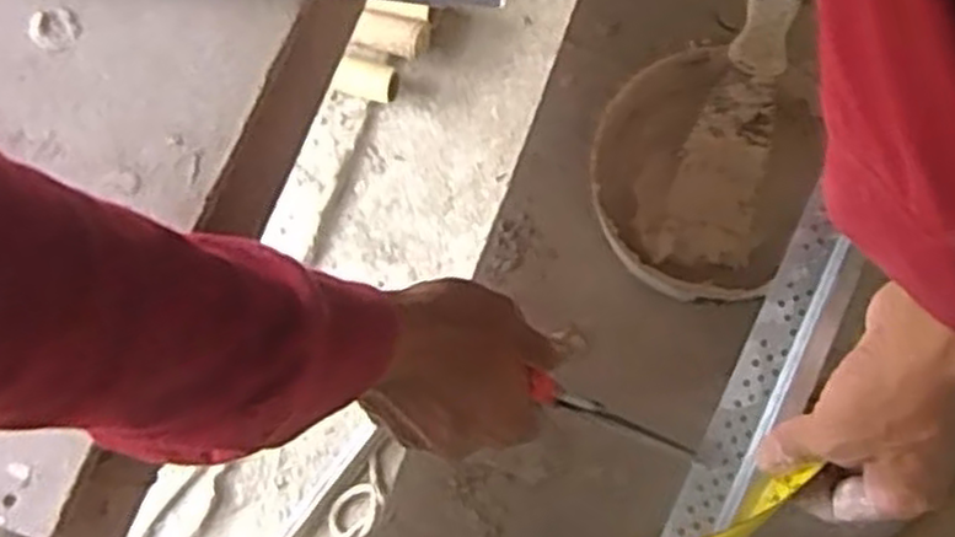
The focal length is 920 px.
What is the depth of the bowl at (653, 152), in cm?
53.1
